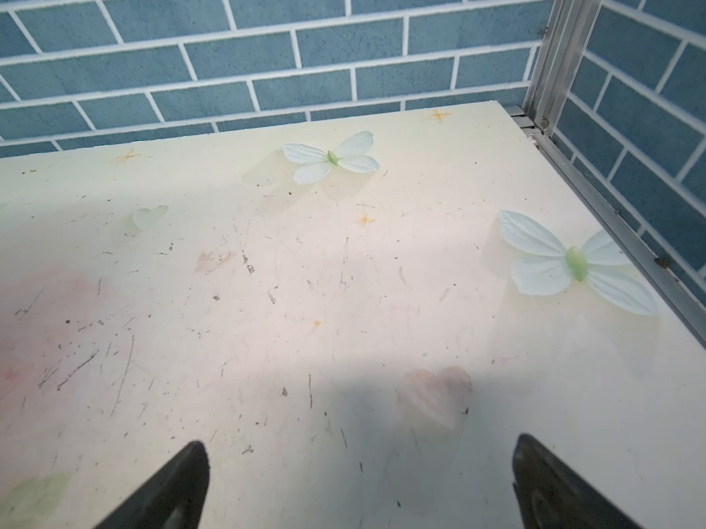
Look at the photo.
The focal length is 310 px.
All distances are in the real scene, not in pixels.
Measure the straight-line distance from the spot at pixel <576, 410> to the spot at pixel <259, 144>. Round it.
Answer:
37 centimetres
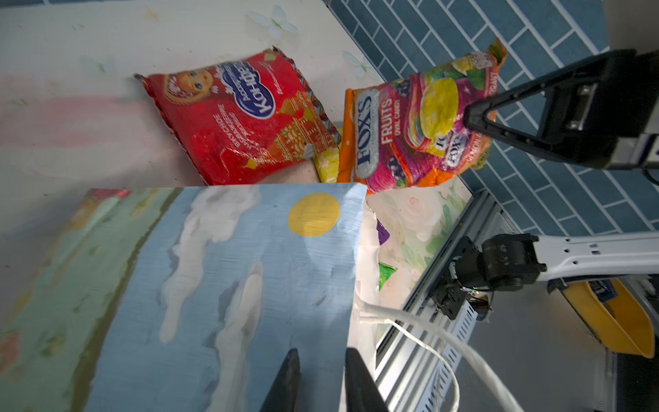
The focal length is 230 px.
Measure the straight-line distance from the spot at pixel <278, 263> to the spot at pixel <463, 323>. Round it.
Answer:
50 centimetres
